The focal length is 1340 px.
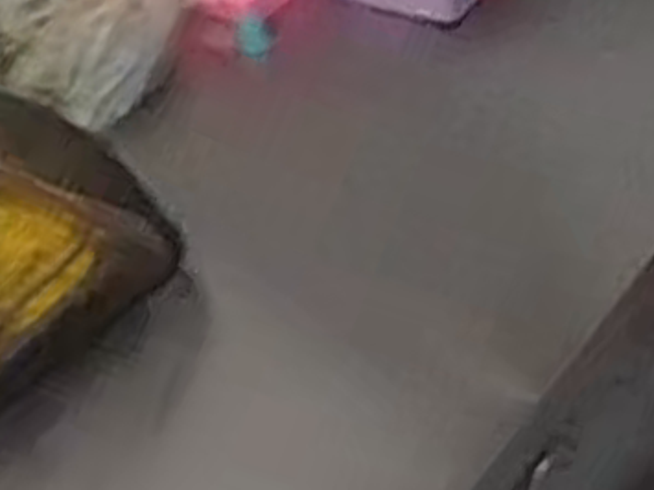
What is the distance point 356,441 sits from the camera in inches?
47.26

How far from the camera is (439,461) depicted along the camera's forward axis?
122.0 centimetres

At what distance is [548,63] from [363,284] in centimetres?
28.9

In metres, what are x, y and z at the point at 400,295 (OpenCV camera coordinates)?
(0.068, 0.046, 1.238)

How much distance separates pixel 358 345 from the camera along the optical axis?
1.218m

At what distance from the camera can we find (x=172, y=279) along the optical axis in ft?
3.672

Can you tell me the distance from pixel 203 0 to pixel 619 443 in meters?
0.700

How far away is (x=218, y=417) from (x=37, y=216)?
0.225 meters

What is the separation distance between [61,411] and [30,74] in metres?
0.344

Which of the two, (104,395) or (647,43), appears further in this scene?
(647,43)

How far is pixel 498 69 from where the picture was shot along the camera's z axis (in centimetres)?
129.3

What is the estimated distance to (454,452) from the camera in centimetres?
122.0

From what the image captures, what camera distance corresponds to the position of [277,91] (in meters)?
1.337

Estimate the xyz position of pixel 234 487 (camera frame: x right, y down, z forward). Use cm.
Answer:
(-7.6, 20.2, 115.9)

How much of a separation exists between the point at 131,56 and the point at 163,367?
0.993 ft

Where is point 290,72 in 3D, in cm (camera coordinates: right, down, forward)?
(-3.7, -17.0, 132.6)

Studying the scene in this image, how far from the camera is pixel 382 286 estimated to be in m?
1.232

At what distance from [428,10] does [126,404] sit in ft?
1.486

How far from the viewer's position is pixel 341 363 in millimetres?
1212
